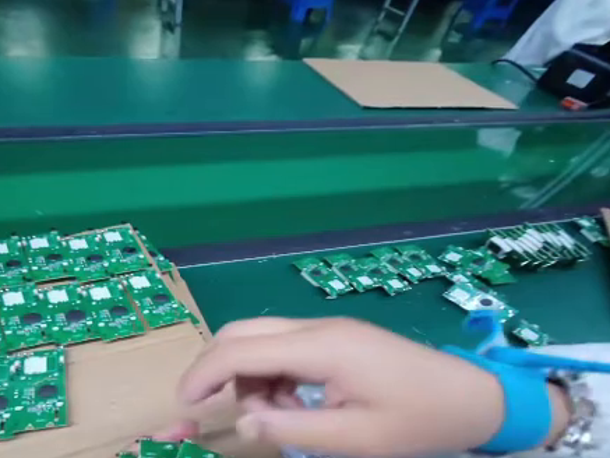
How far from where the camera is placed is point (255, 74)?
15.909 ft

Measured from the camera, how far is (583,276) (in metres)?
0.637

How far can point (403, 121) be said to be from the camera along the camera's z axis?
3.210 feet

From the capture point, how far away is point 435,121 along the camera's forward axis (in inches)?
39.00

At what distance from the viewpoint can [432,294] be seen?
51.8 cm

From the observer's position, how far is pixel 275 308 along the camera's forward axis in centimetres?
43.7

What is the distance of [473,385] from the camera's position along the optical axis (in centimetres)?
15.8

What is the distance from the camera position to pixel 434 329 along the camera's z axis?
1.557 ft

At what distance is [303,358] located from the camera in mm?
150
